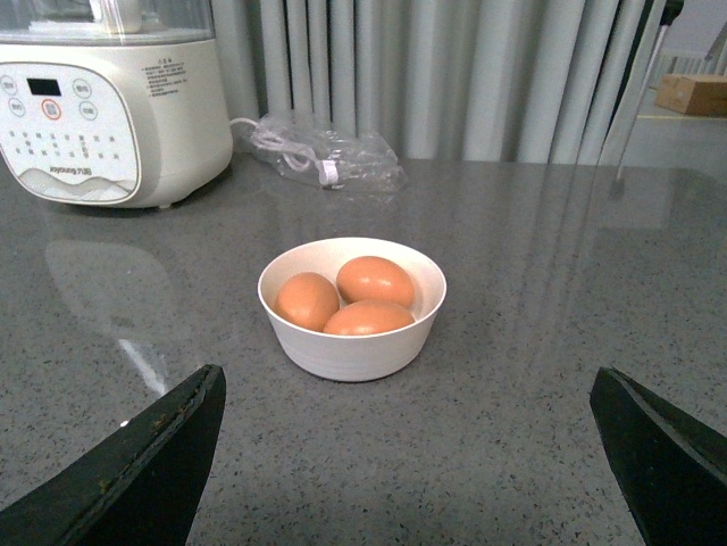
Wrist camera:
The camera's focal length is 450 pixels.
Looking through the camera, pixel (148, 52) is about 0.414 meters away.
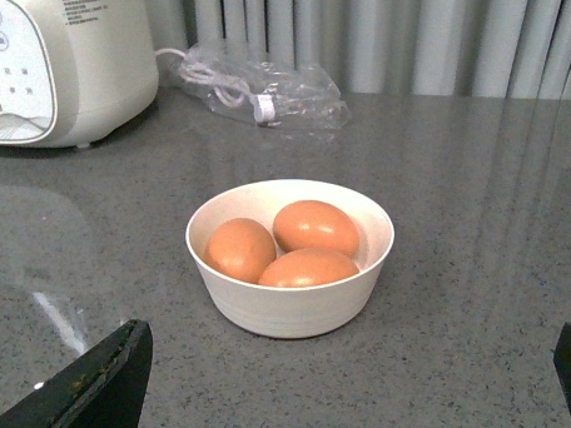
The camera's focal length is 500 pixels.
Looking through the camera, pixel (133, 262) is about 0.341 meters away.
